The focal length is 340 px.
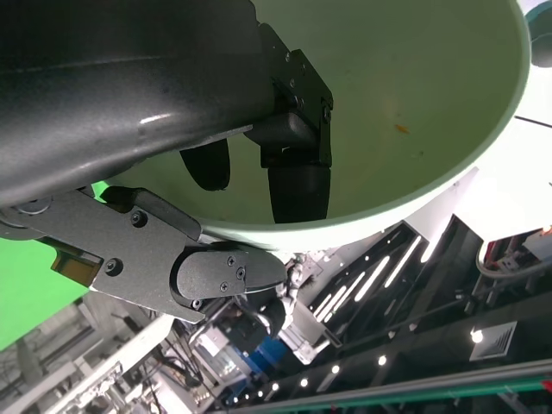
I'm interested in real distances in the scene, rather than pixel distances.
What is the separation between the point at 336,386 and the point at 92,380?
17.437 ft

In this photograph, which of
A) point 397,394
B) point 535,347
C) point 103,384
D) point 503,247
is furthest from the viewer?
point 503,247

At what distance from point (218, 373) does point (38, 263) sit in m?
6.23

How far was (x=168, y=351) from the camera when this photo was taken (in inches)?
169.61

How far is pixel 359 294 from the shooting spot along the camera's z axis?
6.18 meters

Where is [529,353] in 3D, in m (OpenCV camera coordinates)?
(2.455, 1.448, 3.309)

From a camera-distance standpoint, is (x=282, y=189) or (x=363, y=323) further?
(x=363, y=323)

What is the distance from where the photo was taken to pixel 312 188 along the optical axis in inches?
5.55

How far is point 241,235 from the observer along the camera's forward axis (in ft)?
0.42

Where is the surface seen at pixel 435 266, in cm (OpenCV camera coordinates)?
(258.3, 98.2, 564.3)

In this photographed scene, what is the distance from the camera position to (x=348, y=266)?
6.37 metres

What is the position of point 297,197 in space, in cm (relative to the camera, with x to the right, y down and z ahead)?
(0.7, -0.4, 14.3)

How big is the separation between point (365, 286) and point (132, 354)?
5161mm

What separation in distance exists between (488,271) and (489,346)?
4.309ft

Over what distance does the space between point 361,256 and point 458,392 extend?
3106mm

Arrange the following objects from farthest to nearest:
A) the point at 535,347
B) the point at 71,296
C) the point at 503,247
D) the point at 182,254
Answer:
the point at 503,247, the point at 535,347, the point at 71,296, the point at 182,254

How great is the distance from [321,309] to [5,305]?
620.4 centimetres

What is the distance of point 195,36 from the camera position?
7.8 cm

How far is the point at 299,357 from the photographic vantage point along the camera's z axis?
2661mm

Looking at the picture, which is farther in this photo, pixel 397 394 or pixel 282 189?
pixel 397 394

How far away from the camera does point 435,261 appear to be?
569.2 cm

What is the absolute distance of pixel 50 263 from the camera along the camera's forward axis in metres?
0.52

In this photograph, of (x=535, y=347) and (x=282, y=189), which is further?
(x=535, y=347)
